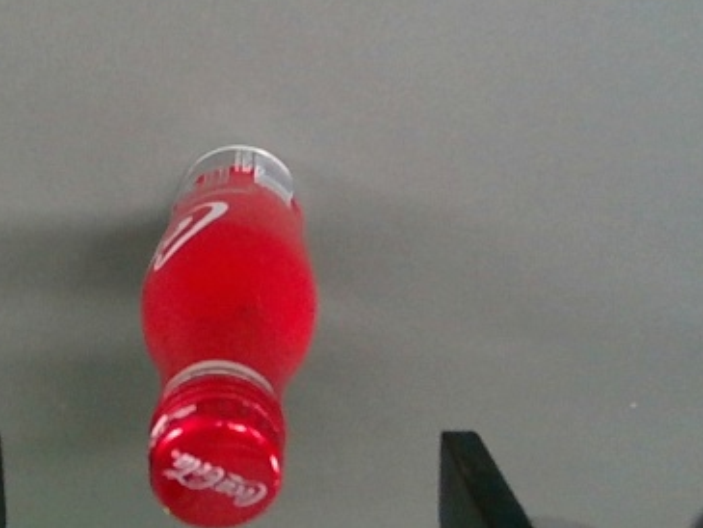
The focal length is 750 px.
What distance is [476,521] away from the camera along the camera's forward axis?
0.116m

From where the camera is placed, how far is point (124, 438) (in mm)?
346

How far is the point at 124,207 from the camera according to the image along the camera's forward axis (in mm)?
307

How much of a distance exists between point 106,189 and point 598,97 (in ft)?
0.693

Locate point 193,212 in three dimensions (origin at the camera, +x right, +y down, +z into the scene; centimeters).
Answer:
(-4.7, -1.5, 21.7)

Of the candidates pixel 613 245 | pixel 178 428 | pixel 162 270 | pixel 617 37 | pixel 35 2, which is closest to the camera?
pixel 178 428

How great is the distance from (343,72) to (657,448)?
0.791ft

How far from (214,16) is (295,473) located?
0.216 metres

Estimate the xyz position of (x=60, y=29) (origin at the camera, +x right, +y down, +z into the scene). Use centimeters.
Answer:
(-11.6, -9.3, 27.8)

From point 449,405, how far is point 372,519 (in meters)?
0.071

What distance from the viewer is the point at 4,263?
308mm

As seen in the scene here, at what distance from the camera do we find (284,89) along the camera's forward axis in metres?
0.300

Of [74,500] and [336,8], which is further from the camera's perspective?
[74,500]

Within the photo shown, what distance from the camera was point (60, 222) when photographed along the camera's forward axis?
0.305m

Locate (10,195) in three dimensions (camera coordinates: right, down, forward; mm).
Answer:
(-144, -28, 298)

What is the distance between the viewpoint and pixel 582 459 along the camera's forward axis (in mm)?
386

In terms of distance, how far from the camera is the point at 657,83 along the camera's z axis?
12.74 inches

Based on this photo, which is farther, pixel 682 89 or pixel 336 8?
pixel 682 89

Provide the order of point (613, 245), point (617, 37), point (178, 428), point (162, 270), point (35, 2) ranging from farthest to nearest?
point (613, 245)
point (617, 37)
point (35, 2)
point (162, 270)
point (178, 428)

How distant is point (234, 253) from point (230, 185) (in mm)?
58

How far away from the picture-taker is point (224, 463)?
0.441ft

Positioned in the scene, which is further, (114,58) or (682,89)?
(682,89)

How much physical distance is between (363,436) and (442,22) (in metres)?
0.193
